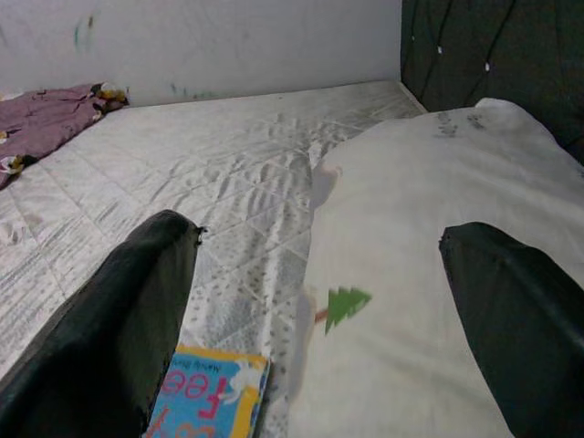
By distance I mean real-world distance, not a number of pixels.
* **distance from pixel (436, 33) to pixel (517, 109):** 477 millimeters
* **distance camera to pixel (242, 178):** 828 millimeters
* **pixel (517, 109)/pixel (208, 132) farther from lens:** pixel (208, 132)
